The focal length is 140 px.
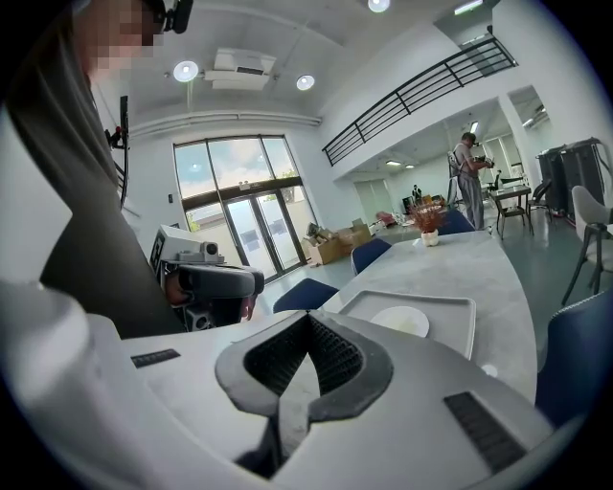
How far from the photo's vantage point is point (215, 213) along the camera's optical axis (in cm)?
320.6

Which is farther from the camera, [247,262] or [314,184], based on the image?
[314,184]

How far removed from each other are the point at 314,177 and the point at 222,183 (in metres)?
2.801

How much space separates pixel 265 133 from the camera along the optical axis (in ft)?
13.137

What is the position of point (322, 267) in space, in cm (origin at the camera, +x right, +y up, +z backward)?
(33.3, -67.6, -355.1)

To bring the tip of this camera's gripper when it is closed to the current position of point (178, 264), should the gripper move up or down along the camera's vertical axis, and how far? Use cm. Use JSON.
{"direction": "up", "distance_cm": 2.3}

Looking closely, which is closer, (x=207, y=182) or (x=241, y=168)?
(x=207, y=182)

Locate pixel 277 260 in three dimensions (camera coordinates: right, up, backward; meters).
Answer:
(-0.882, -0.569, -3.954)

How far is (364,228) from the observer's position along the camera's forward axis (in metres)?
4.015

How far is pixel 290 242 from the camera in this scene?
4.240 m

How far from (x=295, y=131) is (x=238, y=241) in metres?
4.088

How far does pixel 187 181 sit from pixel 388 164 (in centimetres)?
631.4

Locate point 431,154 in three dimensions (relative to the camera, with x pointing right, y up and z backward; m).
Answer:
(4.826, 3.388, -4.166)

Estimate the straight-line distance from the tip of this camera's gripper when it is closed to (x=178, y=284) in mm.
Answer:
159

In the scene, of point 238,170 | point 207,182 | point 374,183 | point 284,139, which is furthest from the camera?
point 374,183

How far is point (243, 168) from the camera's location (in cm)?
366.6

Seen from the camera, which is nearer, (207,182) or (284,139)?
(207,182)

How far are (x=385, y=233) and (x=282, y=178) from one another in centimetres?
412.3

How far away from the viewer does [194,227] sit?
115.05 inches

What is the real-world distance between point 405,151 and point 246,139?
507.8 centimetres

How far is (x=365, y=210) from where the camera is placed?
575.2 cm

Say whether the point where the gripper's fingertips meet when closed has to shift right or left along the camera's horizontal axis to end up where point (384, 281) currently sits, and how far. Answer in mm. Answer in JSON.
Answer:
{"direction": "right", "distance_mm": 335}

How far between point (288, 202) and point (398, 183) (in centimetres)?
539.2

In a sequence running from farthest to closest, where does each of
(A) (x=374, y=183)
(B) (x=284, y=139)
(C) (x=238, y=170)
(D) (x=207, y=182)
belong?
(A) (x=374, y=183), (B) (x=284, y=139), (C) (x=238, y=170), (D) (x=207, y=182)

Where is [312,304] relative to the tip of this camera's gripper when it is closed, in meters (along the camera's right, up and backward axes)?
(0.024, -0.236, -0.509)

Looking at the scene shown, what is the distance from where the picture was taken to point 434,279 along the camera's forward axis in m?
0.423

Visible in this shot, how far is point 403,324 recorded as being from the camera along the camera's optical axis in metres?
0.308
